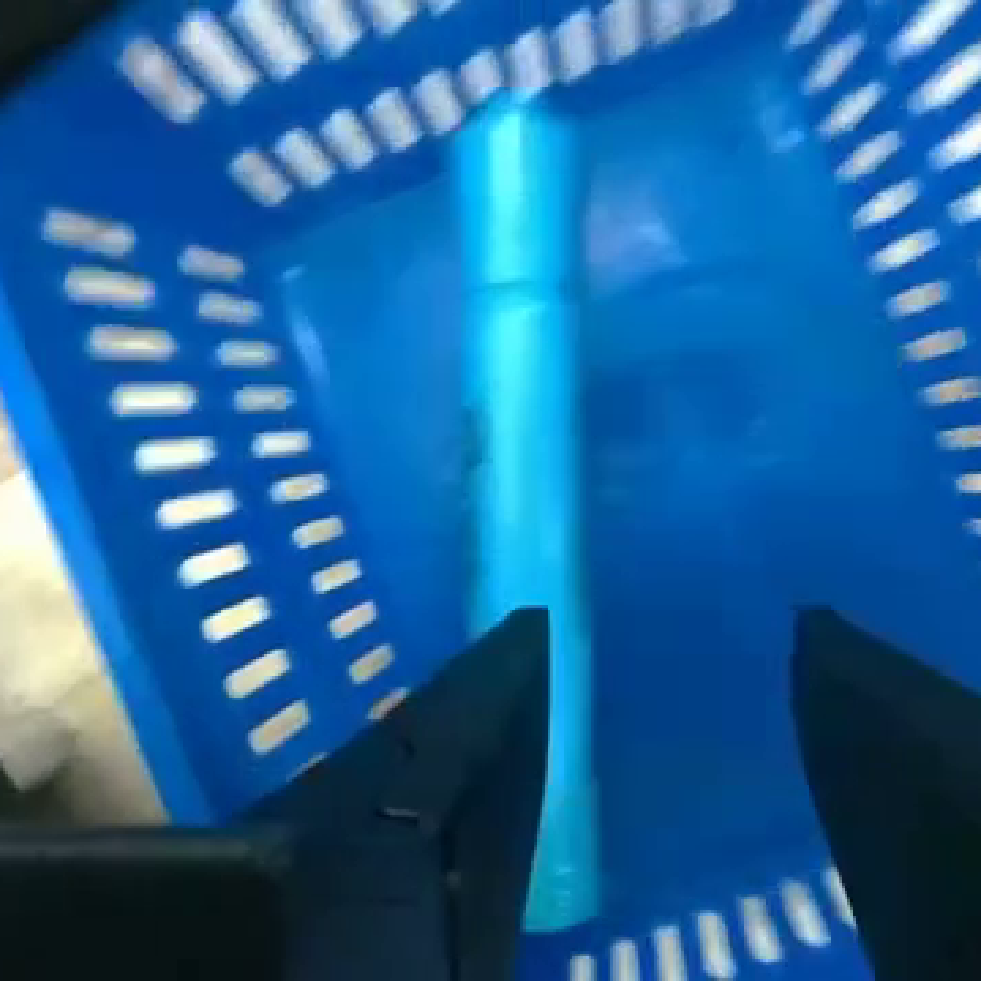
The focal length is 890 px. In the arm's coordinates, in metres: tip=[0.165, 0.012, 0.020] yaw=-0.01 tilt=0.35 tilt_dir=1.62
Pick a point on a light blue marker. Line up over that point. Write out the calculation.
Light blue marker: at (513, 382)
Going straight down, the gripper lands at: (665, 615)
Gap right in the image ≈ -0.022 m
Gap up in the image ≈ 0.036 m
Image right, in the arm's axes = (cos(yaw), sin(yaw)) = (cos(-0.01), sin(-0.01)) = (1.000, -0.010)
Image up, in the arm's axes = (-sin(yaw), cos(yaw)) = (0.010, 1.000)
Move = gap right * image right + gap up * image up = -0.022 * (1.000, -0.010) + 0.036 * (0.010, 1.000) = (-0.022, 0.036) m
Goal = tip + move = (0.165, 0.012) + (-0.022, 0.036) = (0.143, 0.048) m
Length of the move = sqrt((-0.022)^2 + 0.036^2) = 0.042 m
Lined up before moving (within 0.02 m)? 0.042 >= 0.02, so no
